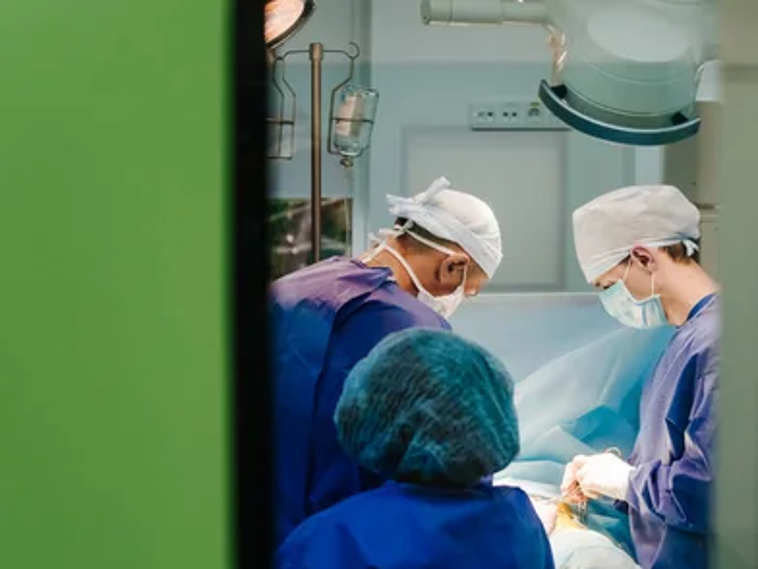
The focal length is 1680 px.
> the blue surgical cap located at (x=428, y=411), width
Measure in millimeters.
275 mm.
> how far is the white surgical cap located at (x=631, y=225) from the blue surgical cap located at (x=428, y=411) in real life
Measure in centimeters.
50 cm.
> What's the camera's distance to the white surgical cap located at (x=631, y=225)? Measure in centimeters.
308 cm.
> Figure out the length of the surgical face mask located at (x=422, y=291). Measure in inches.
7 in.
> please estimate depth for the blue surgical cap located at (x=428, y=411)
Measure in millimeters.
3045 mm.
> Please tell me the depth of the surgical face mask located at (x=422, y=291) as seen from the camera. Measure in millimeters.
3049 mm.
